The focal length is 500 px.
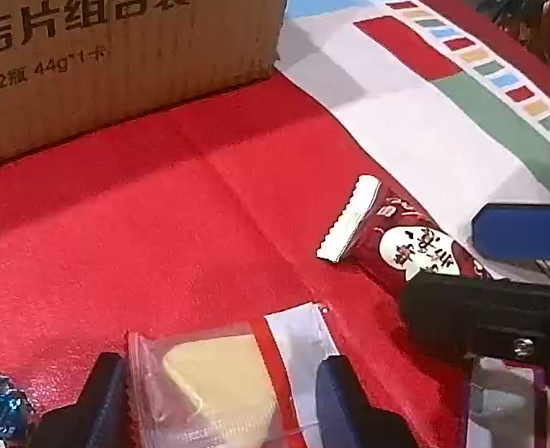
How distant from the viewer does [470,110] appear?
9.15 inches

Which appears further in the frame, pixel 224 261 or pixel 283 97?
pixel 283 97

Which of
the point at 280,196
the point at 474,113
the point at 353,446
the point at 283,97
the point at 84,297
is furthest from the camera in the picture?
the point at 474,113

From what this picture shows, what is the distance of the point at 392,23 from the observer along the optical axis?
0.277 metres

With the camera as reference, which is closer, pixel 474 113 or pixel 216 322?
pixel 216 322

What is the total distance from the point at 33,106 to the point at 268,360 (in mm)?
109

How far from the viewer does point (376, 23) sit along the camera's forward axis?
0.272 metres

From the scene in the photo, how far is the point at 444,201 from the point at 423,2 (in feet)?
0.628

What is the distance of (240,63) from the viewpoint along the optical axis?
0.195m

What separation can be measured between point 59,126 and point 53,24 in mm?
42

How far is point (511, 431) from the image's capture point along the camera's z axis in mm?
123

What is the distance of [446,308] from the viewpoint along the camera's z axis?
4.60 inches

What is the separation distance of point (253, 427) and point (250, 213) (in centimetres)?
7.3

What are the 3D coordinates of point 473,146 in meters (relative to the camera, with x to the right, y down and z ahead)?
(0.091, -0.035, 0.214)

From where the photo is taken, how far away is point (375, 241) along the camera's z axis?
148 mm

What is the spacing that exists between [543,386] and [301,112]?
139 millimetres

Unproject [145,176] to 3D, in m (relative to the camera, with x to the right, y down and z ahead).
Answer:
(-0.044, -0.016, 0.167)

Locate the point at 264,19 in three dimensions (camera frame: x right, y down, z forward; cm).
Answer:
(-0.3, -7.9, 18.3)

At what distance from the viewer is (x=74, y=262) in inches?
5.53

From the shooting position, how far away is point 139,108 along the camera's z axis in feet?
0.590

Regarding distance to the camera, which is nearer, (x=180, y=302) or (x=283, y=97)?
(x=180, y=302)

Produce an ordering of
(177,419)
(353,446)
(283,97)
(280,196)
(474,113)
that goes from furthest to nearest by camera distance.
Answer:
(474,113) > (283,97) > (280,196) > (177,419) > (353,446)

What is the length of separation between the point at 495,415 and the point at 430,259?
50mm
